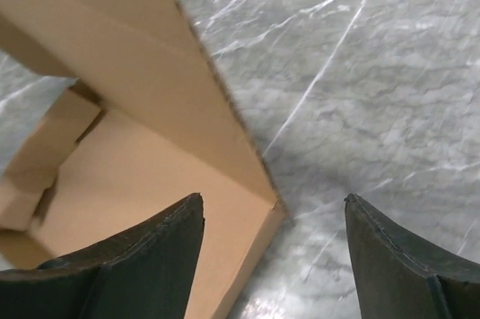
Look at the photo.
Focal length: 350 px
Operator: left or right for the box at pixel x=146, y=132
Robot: left
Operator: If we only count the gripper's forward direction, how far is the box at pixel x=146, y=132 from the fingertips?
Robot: 12.0 cm
